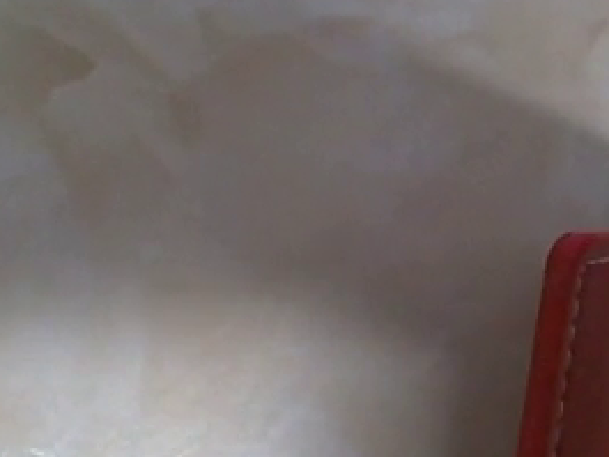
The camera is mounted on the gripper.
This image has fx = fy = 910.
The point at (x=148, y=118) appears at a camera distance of 13 cm.
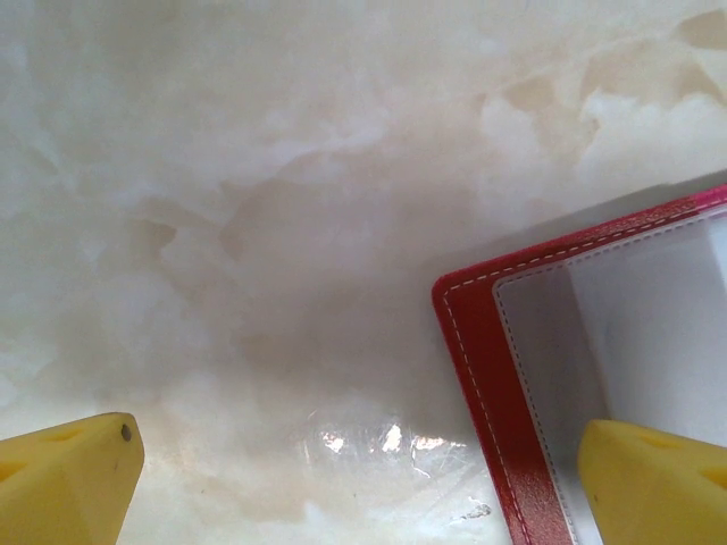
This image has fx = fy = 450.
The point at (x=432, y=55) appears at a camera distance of 10 cm.
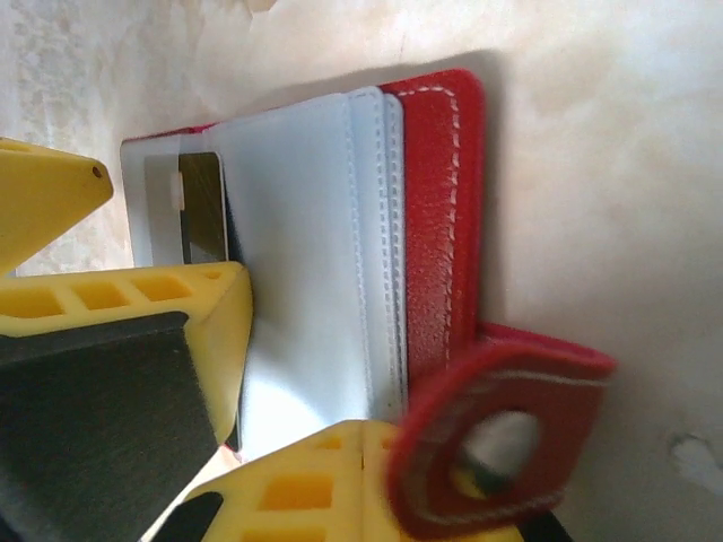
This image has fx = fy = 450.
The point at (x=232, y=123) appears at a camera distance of 11 cm.
